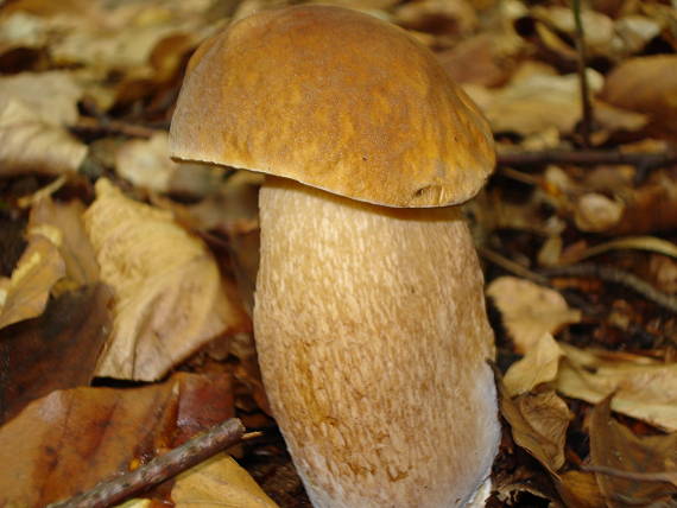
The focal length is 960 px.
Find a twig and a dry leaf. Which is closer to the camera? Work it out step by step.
Twig: pixel (111, 127), depth ≈ 37.6 cm
Dry leaf: pixel (156, 286), depth ≈ 28.0 cm
Depths: 28.0 < 37.6
Closer: dry leaf
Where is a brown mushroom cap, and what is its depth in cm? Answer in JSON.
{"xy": [334, 108], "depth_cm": 21.8}
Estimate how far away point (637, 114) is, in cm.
39.4
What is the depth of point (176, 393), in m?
0.254
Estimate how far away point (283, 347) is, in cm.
24.3
